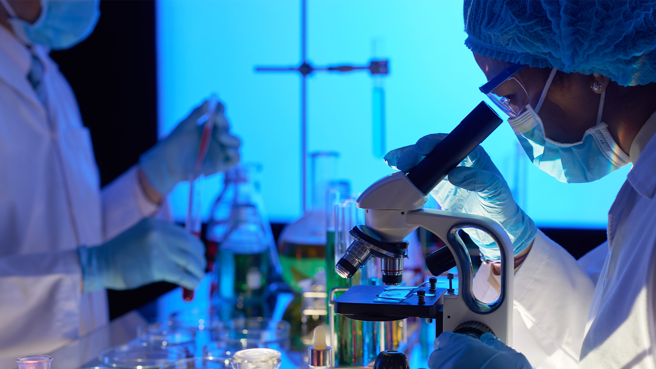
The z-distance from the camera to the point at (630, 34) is 63.9cm.
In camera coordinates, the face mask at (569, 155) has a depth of 72.2cm.
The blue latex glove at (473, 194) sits 78.0cm from the camera.
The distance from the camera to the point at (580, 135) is 69.7cm.
